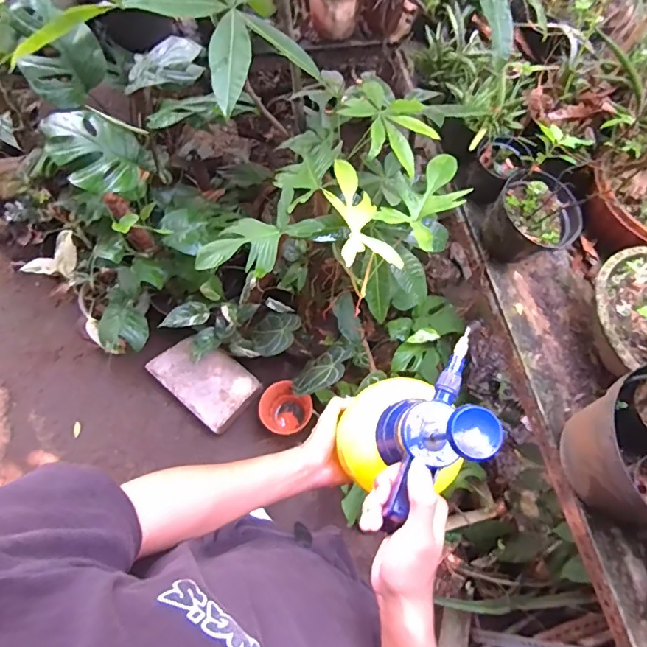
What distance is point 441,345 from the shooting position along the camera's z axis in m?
1.22

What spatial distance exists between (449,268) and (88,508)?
2.56m

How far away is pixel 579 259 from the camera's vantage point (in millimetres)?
1045

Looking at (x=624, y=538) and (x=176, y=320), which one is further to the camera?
(x=176, y=320)

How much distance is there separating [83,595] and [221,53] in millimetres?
703

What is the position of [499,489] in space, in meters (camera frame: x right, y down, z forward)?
(0.545, 0.513, 1.415)

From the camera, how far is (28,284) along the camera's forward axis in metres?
1.63

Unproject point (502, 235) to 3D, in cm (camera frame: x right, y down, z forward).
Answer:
(37.3, -18.4, 95.8)

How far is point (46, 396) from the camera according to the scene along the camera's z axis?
150.2 cm

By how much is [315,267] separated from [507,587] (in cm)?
99.9

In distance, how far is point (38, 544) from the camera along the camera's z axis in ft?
0.89

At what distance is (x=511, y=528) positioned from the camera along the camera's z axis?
1242 millimetres

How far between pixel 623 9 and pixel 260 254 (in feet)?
3.43

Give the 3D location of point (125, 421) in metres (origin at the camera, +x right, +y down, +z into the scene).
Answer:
(-0.634, 0.315, 1.469)

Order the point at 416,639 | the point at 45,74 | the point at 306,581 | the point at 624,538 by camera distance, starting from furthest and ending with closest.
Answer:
the point at 45,74
the point at 624,538
the point at 306,581
the point at 416,639

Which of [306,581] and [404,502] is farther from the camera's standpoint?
[306,581]

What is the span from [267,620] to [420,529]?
0.422 ft

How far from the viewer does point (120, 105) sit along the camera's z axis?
47.15 inches

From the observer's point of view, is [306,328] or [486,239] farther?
[306,328]

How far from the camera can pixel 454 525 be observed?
1206 millimetres

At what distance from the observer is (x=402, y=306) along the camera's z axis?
51.47 inches

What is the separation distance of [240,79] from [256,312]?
74.2cm

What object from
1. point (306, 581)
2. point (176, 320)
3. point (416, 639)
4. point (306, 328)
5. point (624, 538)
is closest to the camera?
point (416, 639)
